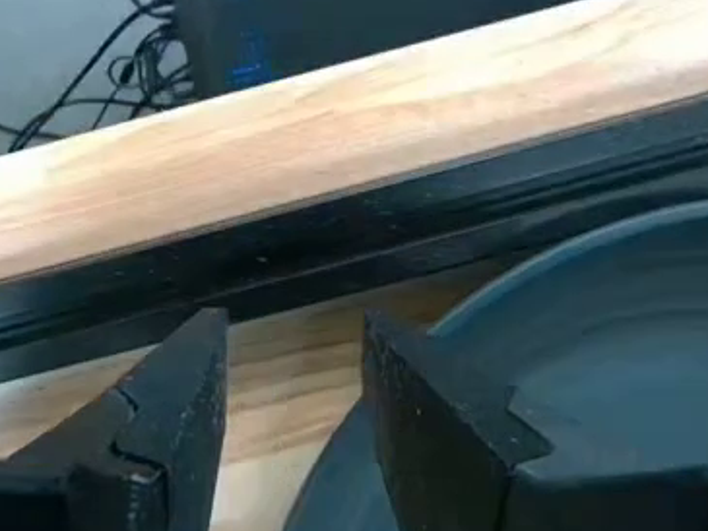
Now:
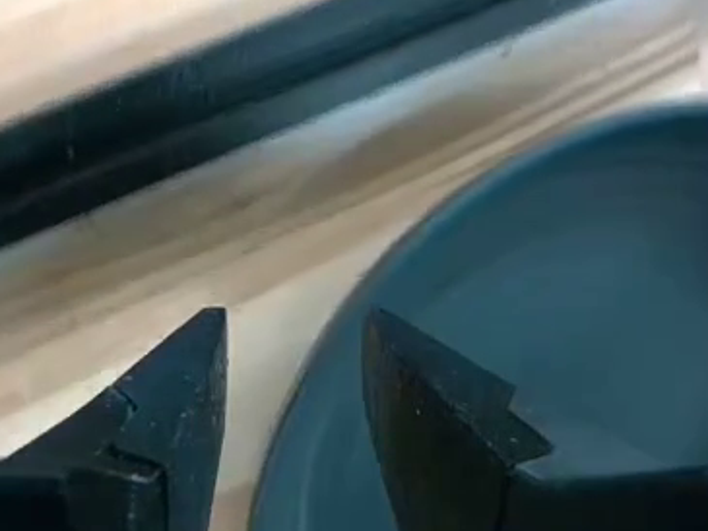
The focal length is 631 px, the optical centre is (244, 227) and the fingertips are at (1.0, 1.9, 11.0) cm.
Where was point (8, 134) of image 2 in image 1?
[215, 235]
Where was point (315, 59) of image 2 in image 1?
[500, 200]
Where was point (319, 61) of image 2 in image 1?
[504, 202]
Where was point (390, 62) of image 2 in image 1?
[576, 211]
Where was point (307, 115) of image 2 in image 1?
[489, 250]
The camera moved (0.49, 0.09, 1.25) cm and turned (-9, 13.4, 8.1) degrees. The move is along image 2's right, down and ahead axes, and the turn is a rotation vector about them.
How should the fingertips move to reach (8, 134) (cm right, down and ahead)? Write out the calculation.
Same point in image 1: (215, 235)
Lens distortion: small
Corrected for the turn = (215, 235) rotated by (9, -13.4, -8.1) degrees = (56, 149)
Shift in x = 56 - 8 = 48 px
Pixels from centre = 56 - 244 = -188 px
Depth = (focal length * move right - pixels from centre * move ahead) / shift = (631 * 0.49 - (-188) * 1.25) / 48 = (309.19 - (-235)) / 48 = 544.19 / 48 = 11.3 cm
Right of the camera = (x - centre x) * depth / focal length = (8 - 244) * 11.3 / 631 = -4.2 cm
Down from the camera = (y - centre y) * depth / focal length = (134 - 227) * 11.3 / 631 = -1.7 cm
Offset = (right, down, depth) - fingertips = (-4.2, -1.7, 11.3) - (1.0, 1.9, 11.0) = (-5.2, -3.6, 0.3) cm
Between the fingers? no
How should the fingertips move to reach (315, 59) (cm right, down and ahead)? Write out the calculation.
Same point in image 1: (500, 200)
Lens distortion: small
Corrected for the turn = (500, 200) rotated by (9, -13.4, -8.1) degrees = (331, 79)
Shift in y = 79 - 59 = 20 px
Pixels from centre = 79 - 227 = -148 px
Depth = (focal length * move down - pixels from centre * move ahead) / shift = (631 * 0.09 - (-148) * 1.25) / 20 = (56.79 - (-185)) / 20 = 241.79 / 20 = 12.1 cm
Right of the camera = (x - centre x) * depth / focal length = (315 - 244) * 12.1 / 631 = 1.4 cm
Down from the camera = (y - centre y) * depth / focal length = (59 - 227) * 12.1 / 631 = -3.2 cm
Offset = (right, down, depth) - fingertips = (1.4, -3.2, 12.1) - (1.0, 1.9, 11.0) = (0.4, -5.1, 1.1) cm
Between the fingers? no
